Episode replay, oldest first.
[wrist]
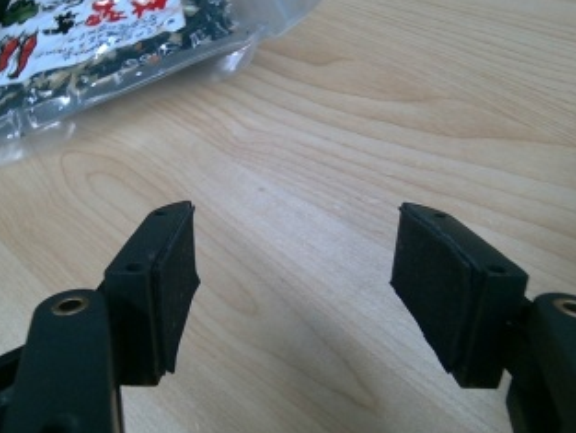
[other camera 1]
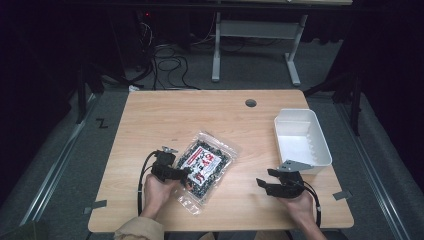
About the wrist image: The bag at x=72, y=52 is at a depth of 19.5 cm.
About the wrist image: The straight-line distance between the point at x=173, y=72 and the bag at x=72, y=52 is 5.6 cm.
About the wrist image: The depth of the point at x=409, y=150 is 17.3 cm.
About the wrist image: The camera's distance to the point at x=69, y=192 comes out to 17.1 cm.
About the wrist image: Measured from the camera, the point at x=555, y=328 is 6.5 cm away.
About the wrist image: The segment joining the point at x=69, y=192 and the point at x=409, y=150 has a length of 15.0 cm.
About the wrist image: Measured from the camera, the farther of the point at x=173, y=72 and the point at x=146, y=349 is the point at x=173, y=72.
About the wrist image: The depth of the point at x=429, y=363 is 12.9 cm.
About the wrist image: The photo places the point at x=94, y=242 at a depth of 15.7 cm.
